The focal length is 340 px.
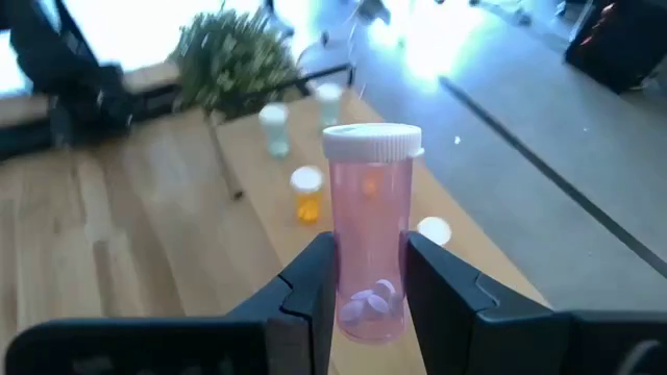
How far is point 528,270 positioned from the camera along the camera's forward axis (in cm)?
140.1

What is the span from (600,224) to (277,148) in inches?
69.76

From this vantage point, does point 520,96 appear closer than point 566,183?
No

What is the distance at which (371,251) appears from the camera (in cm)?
9.7

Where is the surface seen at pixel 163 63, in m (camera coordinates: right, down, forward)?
(-0.382, -0.269, 0.723)

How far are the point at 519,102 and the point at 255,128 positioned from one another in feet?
6.896

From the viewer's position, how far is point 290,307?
6.1 centimetres

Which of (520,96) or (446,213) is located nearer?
(446,213)

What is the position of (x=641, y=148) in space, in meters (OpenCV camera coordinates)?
(1.714, -0.225, 1.907)

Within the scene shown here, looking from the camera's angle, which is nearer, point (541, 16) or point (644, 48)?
point (644, 48)

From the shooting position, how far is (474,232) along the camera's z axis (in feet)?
1.151

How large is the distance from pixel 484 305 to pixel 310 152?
0.349 meters

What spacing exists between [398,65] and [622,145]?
1.387 metres

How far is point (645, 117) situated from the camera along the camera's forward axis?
2070 millimetres

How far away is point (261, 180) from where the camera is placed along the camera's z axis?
0.371 metres

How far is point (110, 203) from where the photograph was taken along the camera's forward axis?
509 millimetres

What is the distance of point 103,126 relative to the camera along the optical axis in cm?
58.1

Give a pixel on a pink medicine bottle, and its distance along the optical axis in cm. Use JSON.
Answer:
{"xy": [369, 208], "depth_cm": 9.2}
